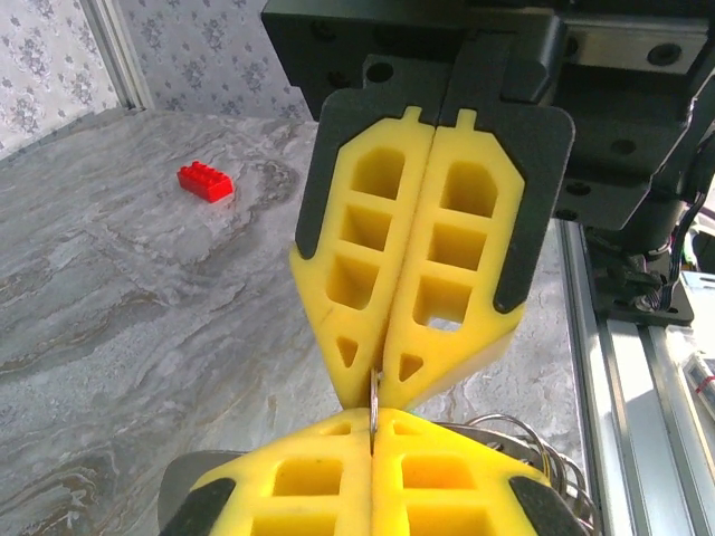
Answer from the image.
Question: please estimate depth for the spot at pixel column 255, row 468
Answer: about 6.7 centimetres

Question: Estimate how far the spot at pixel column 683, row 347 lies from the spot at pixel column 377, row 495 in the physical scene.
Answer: about 34.8 centimetres

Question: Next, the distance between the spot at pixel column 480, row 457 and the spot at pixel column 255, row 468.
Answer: about 3.5 centimetres

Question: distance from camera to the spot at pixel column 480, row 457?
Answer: about 6.9 centimetres

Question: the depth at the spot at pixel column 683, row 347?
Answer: about 31.7 centimetres

